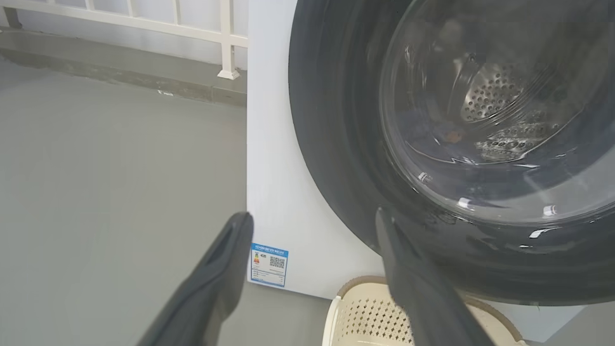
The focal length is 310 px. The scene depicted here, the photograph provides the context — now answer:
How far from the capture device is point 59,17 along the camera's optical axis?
1078mm

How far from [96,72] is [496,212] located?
4.092 ft

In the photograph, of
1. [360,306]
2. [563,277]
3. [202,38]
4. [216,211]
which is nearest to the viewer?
[563,277]

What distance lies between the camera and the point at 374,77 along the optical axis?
12.84 inches

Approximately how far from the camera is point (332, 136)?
345 mm

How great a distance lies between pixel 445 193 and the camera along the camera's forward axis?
1.301ft

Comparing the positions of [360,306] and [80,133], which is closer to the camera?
[360,306]

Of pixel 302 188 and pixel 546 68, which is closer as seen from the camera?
pixel 546 68

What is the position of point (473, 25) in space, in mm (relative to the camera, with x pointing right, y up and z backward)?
(169, 150, -300)

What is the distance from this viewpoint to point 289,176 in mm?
422

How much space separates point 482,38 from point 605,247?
294 millimetres

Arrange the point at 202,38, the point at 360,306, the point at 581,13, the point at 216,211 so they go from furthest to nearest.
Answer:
the point at 202,38 > the point at 216,211 > the point at 360,306 > the point at 581,13

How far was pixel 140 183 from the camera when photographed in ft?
2.495

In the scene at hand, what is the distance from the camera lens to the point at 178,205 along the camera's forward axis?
0.718 meters

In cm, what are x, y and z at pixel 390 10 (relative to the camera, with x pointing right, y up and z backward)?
(7.8, 15.2, -28.1)

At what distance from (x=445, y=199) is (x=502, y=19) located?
0.215 metres

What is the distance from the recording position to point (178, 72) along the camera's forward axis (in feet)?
3.484

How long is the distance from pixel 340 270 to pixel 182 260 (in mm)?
305

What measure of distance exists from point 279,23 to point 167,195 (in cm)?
55.7

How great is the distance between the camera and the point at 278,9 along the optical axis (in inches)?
11.97

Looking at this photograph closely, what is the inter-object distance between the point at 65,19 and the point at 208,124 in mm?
671

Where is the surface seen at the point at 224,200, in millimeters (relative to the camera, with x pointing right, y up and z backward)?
(-191, -64, -739)

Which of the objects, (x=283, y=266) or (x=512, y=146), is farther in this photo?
(x=283, y=266)
